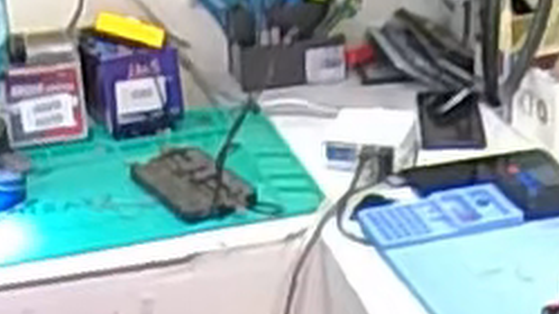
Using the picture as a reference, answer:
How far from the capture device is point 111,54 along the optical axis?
1465mm

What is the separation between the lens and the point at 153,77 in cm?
147.9

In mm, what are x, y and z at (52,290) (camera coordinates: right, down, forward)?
(-227, 134, 1276)

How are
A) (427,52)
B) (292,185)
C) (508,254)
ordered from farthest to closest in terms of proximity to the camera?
1. (427,52)
2. (292,185)
3. (508,254)

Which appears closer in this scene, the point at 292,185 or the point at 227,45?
the point at 292,185

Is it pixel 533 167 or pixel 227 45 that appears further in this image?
pixel 227 45

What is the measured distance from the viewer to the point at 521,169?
1.352 m

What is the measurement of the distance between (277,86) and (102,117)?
24.7cm

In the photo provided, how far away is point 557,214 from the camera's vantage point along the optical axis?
1295 mm

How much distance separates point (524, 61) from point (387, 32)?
0.248 metres

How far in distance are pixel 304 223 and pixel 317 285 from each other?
6.9cm

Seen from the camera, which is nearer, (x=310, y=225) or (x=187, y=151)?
(x=310, y=225)

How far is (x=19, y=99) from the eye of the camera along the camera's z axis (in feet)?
4.780

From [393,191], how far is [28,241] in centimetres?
39.4

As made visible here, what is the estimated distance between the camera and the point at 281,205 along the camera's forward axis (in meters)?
1.355

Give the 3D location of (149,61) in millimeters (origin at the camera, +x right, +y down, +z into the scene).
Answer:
(-150, -110, 1472)

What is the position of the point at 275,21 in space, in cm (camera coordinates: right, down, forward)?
(-0.6, -17.4, 163.8)

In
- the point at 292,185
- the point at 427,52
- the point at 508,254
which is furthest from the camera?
the point at 427,52

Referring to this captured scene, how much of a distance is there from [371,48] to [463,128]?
161 mm

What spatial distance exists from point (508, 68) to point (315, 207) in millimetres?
304

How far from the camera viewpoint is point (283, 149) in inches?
57.68

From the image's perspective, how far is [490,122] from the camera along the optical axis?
4.867ft

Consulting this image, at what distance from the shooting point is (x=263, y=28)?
5.354 feet
